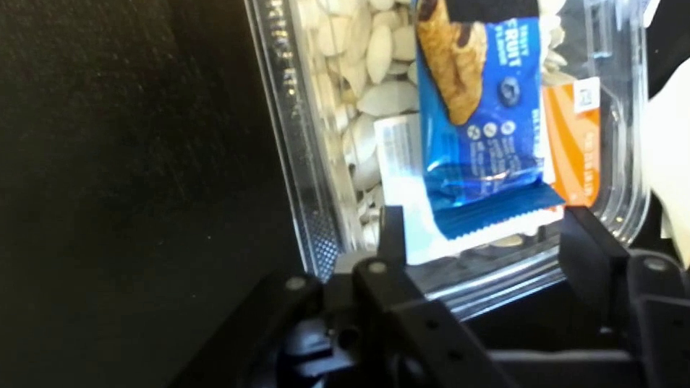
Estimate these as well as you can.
Camera-wise, the point at [684, 97] or the point at [142, 149], which is closer?
the point at [142, 149]
What's the depth of the point at [264, 337] in this frame?
about 10.0 centimeters
how far away is the point at [489, 21] from the camera in this shot
about 15.5 centimeters
is the point at [508, 355] further away than 5.6 centimeters from cam
yes
